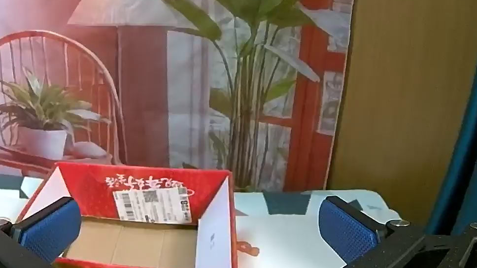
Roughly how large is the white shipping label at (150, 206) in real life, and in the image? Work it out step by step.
True size ≈ 13.5 cm
Edges: (116, 208), (189, 204)
Size in the image = √((189 - 116)² + (208 - 204)²) = 73 px
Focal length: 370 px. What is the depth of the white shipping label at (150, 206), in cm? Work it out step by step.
Distance from the camera = focal length · true size / size in the image = 370 · 13.5 / 73 = 68.4 cm
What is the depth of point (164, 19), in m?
0.78
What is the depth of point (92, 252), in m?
0.60
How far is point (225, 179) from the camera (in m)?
0.62
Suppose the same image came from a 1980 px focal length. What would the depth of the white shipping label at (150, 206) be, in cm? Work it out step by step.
Distance from the camera = focal length · true size / size in the image = 1980 · 13.5 / 73 = 366.2 cm
